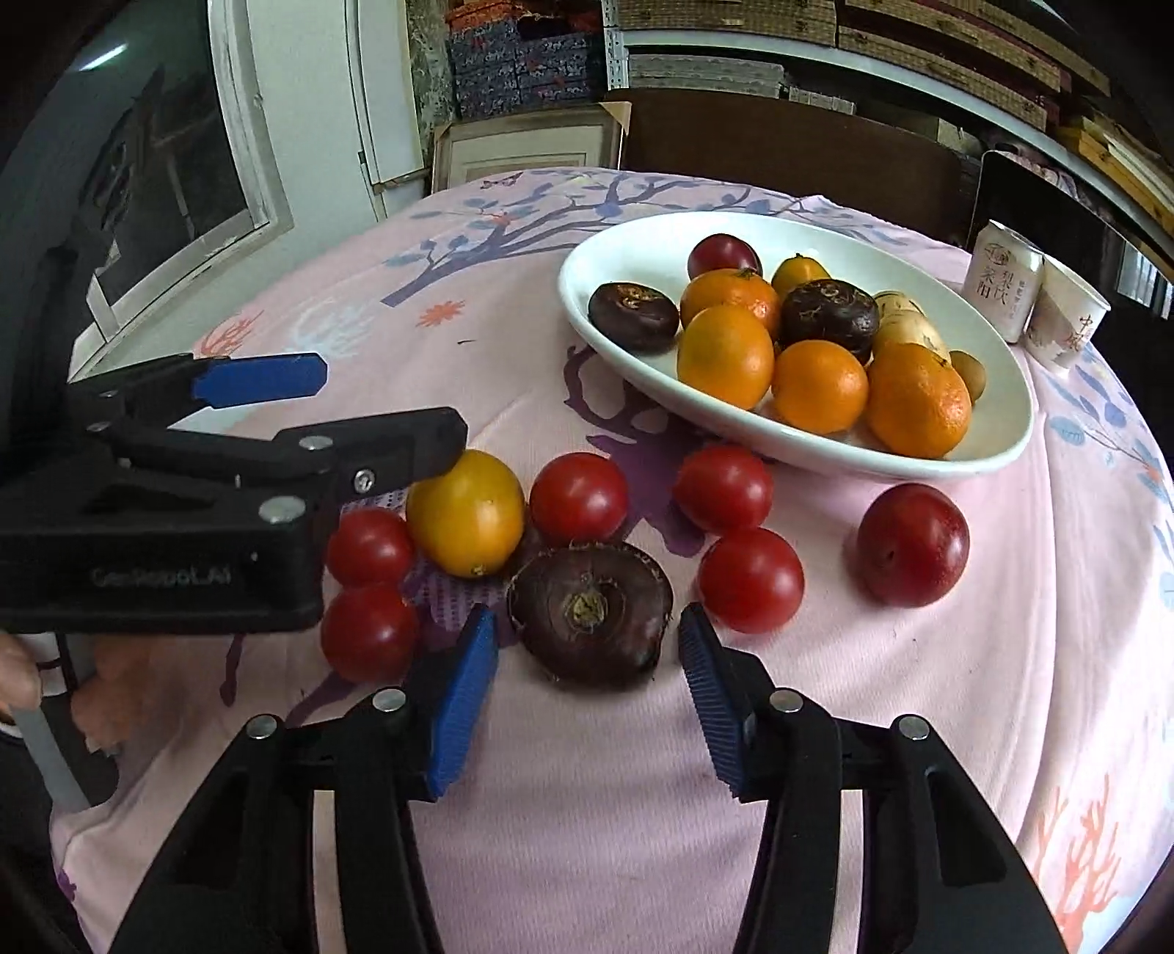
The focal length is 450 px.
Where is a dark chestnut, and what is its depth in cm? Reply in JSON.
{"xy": [593, 607], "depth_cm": 11.0}
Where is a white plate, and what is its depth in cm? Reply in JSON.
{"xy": [646, 249], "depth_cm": 25.0}
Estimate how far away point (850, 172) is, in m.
0.69
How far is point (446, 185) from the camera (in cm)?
111.6
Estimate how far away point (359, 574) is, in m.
0.12
